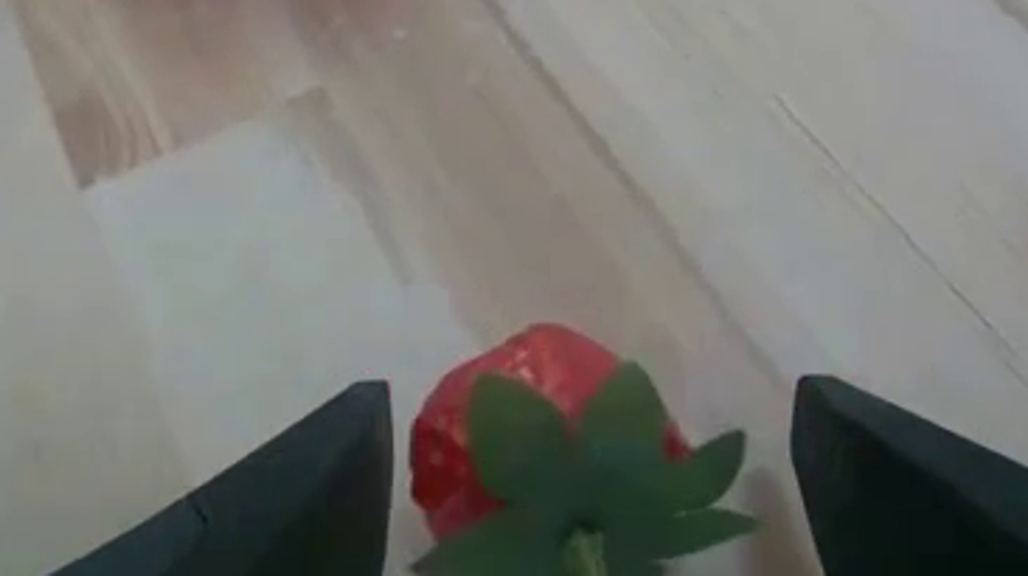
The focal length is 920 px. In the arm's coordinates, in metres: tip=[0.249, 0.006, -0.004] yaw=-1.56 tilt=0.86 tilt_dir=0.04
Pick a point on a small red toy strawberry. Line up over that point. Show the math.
Small red toy strawberry: pixel (521, 434)
Spot straight below the gripper: (596, 413)
Error right in the image ≈ -0.009 m
Error up in the image ≈ -0.004 m
Image right, in the arm's axes = (cos(yaw), sin(yaw)) = (cos(-1.56), sin(-1.56)) = (0.011, -1.000)
Image up, in the arm's axes = (-sin(yaw), cos(yaw)) = (1.000, 0.011)
Move = error right × image right + error up × image up = -0.009 × (0.011, -1.000) + (-0.004) × (1.000, 0.011) = (-0.004, 0.009) m
Goal = tip + move = (0.249, 0.006) + (-0.004, 0.009) = (0.245, 0.015) m
Length of the move = √((-0.004)² + 0.009²) = 0.010 m
Lined up before moving (within 0.02 m)? 0.010 < 0.02, so yes
